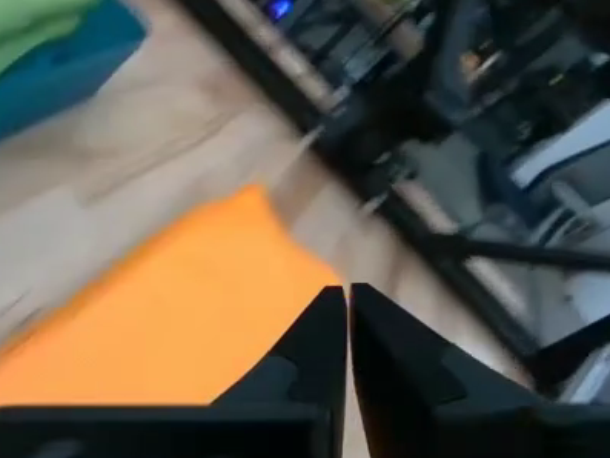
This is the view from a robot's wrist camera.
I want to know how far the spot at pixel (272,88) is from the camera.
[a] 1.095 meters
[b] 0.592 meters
[b]
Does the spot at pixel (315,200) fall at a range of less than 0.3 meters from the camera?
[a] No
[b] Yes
[a]
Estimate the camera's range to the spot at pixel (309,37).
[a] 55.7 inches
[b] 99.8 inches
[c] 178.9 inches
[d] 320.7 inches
[b]
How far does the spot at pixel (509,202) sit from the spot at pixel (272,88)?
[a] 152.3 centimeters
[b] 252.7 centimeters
[b]
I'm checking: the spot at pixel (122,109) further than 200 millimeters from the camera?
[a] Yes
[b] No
[a]
